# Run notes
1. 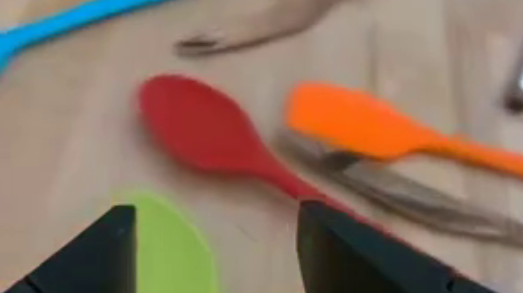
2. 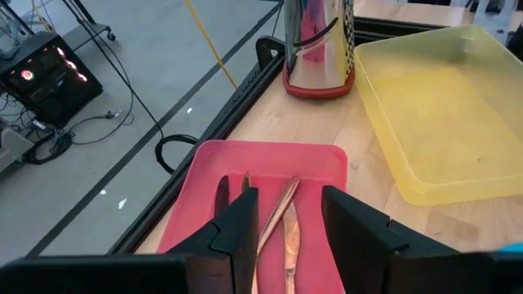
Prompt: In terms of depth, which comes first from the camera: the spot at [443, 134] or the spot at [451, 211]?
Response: Looking at the spot at [443, 134] and the spot at [451, 211], the camera sits closer to the spot at [451, 211].

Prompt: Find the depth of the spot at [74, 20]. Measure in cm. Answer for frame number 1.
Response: The spot at [74, 20] is at a depth of 28.3 centimetres.

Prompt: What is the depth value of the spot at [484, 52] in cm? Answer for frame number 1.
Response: Along the camera's viewing axis, the spot at [484, 52] is 36.5 centimetres out.

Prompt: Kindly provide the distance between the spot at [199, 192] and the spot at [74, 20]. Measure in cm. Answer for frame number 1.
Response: The distance of the spot at [199, 192] from the spot at [74, 20] is about 11.2 centimetres.

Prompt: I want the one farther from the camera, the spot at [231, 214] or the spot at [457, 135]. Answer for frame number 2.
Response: In terms of distance to the camera, between the spot at [231, 214] and the spot at [457, 135] the larger belongs to the spot at [457, 135].

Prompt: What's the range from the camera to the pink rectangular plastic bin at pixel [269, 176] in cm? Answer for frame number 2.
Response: The distance between the lens and the pink rectangular plastic bin at pixel [269, 176] is 37.1 centimetres.

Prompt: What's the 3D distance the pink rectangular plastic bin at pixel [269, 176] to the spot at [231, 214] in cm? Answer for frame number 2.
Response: Taking depth into account, the pink rectangular plastic bin at pixel [269, 176] and the spot at [231, 214] are 29.3 centimetres apart.

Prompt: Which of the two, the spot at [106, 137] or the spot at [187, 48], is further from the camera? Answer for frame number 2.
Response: From the camera's viewpoint, the farther of the spot at [106, 137] and the spot at [187, 48] is the spot at [187, 48].

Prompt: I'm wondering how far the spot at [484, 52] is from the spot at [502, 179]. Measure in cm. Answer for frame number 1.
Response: Taking depth into account, the spot at [502, 179] and the spot at [484, 52] are 9.2 centimetres apart.

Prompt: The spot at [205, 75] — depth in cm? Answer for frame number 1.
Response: The spot at [205, 75] is at a depth of 29.2 centimetres.

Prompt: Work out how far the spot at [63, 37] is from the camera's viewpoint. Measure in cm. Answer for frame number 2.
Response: The range from the camera to the spot at [63, 37] is 255.5 centimetres.

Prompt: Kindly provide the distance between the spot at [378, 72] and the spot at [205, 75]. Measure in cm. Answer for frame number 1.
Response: The actual distance between the spot at [378, 72] and the spot at [205, 75] is close to 9.8 centimetres.

